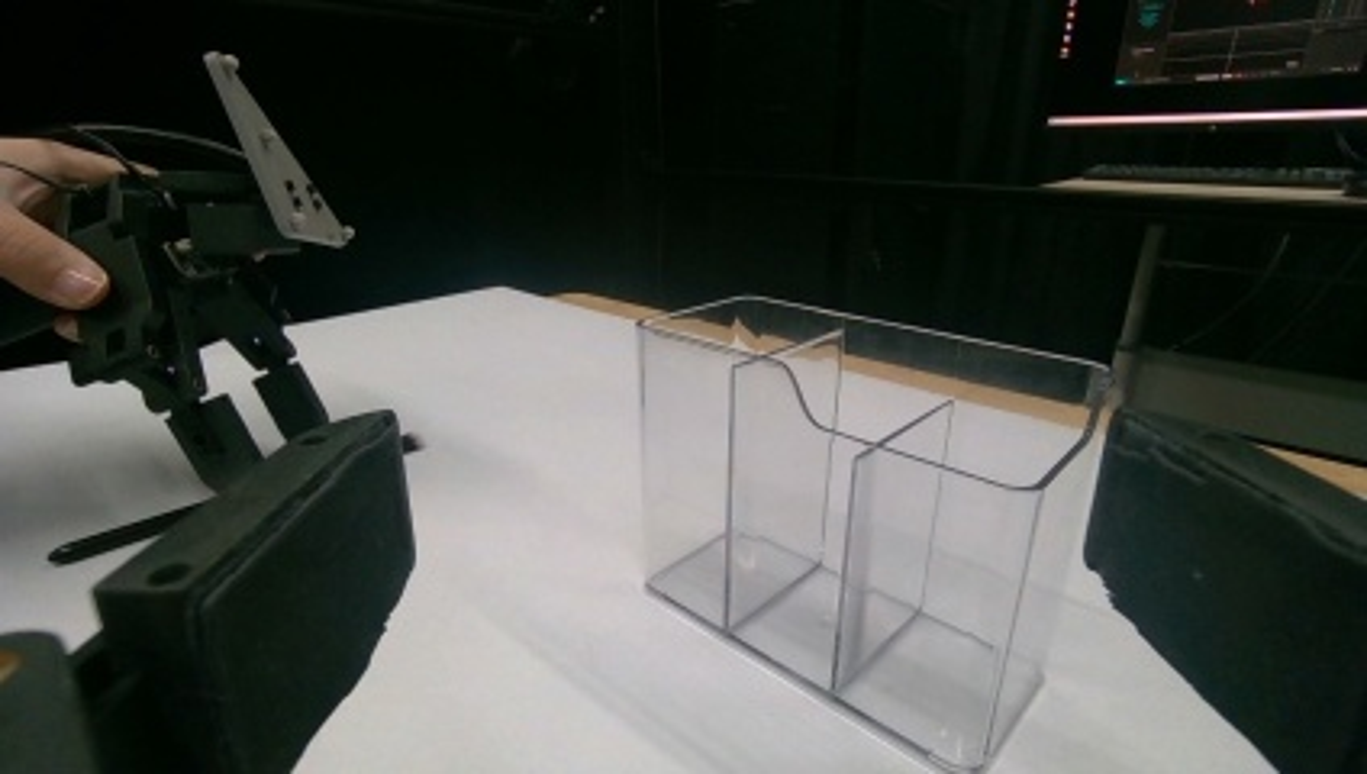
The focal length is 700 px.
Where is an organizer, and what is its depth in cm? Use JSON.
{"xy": [865, 466], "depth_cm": 17.7}
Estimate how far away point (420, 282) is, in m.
1.271
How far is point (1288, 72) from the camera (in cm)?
124.9
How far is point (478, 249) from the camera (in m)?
1.369
